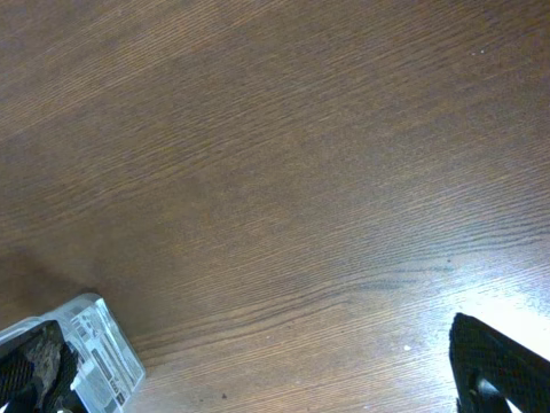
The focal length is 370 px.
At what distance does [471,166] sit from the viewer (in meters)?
0.338

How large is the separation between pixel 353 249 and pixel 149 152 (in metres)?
0.214

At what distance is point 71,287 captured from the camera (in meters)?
0.373

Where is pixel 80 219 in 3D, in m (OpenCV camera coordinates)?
(-0.198, 0.013, 0.363)

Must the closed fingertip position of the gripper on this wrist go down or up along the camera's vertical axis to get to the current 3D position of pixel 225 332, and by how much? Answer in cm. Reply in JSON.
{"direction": "down", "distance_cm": 9.1}

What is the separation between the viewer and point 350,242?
35.2 cm

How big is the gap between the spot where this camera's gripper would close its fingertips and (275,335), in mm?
289

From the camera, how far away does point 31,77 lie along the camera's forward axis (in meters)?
0.347

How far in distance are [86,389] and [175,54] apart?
11.66 inches

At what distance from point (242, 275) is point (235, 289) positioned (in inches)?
0.63

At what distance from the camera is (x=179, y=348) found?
1.232 feet

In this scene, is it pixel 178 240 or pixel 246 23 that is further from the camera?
pixel 178 240

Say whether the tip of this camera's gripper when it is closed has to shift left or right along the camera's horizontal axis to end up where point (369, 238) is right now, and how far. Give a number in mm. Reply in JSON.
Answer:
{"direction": "right", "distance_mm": 94}

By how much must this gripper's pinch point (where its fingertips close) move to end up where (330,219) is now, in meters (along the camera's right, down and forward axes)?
(0.059, -0.022, 0.256)

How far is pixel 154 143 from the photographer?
349 mm

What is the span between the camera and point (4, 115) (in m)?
0.353

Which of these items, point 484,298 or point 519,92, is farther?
point 484,298

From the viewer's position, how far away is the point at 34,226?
367 millimetres

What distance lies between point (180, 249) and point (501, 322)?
1.002 ft

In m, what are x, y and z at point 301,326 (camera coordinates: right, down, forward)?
(0.025, 0.116, 0.365)

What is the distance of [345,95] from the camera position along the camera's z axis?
335 mm

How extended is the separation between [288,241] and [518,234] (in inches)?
7.94

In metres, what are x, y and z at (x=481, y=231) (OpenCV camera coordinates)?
(0.183, 0.022, 0.345)

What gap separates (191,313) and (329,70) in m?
0.266
